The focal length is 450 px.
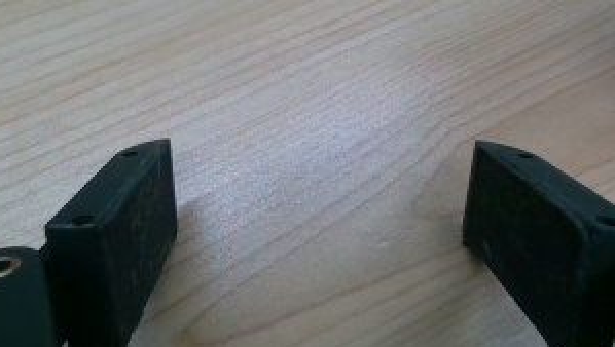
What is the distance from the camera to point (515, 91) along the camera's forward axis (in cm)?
13.0

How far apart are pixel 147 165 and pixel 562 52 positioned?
126 mm

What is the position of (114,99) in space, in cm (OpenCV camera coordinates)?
(-5.4, -2.1, 12.1)

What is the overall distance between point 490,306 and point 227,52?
9.6cm

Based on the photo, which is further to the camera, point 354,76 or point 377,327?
point 354,76

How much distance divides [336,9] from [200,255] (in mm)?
87

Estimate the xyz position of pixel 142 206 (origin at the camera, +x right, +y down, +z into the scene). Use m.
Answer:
(-0.028, 0.006, 0.074)

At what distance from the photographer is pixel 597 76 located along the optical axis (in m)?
0.134

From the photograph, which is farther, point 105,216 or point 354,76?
point 354,76

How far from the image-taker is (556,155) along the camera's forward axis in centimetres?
12.2

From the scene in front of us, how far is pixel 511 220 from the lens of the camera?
0.081 meters

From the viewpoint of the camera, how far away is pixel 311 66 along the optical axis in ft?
0.426

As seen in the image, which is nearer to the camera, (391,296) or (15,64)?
(391,296)

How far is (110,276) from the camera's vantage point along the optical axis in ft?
0.206

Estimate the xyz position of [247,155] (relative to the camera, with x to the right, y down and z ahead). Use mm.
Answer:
(-16, -5, 116)

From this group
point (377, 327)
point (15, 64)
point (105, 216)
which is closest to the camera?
point (105, 216)

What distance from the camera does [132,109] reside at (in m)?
0.120

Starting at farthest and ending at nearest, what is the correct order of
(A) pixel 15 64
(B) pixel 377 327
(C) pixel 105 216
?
(A) pixel 15 64 > (B) pixel 377 327 > (C) pixel 105 216

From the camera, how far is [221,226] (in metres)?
0.108

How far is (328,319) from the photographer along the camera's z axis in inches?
3.95

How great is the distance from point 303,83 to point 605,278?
85 millimetres
